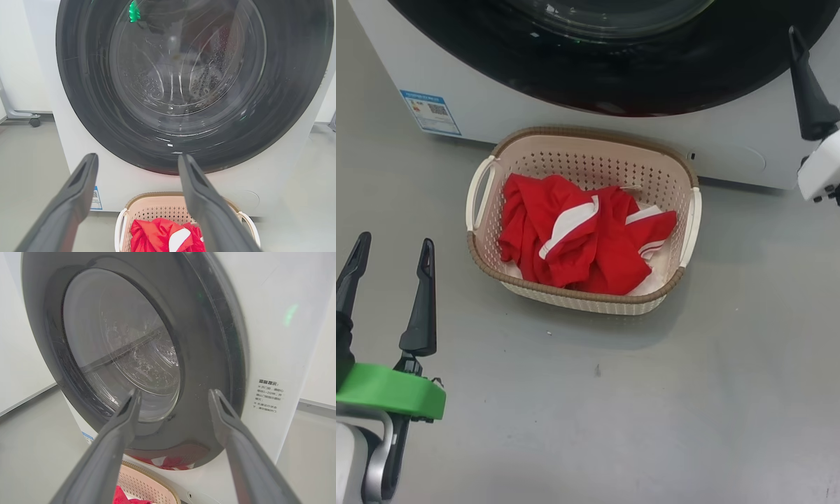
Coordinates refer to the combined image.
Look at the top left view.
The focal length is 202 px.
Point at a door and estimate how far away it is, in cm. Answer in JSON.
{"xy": [85, 85], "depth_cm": 38.2}
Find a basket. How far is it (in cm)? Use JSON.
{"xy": [147, 212], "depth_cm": 52.5}
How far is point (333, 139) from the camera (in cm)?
97.7
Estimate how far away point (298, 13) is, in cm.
28.7
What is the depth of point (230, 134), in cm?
40.5
